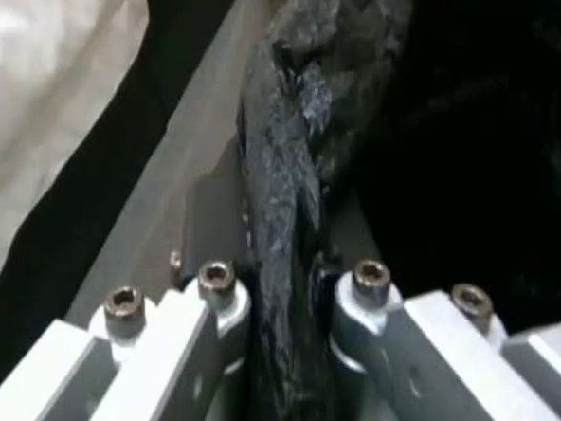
What's the camera's distance to the spot at (362, 398)? Measure in mm. 106
Depth reading at the spot at (307, 288)? Measure in mm. 106
Work out how far the spot at (307, 288) is from the spot at (362, 398). Measure in mm. 21
Is the spot at (360, 141) nearer to the point the photo was taken from than the spot at (289, 316)? no
Which is farther out, the spot at (334, 140) or the spot at (206, 395)? spot at (334, 140)
Could you work out the distance between the spot at (334, 140) and the spot at (289, 316)? Measure in mm. 39
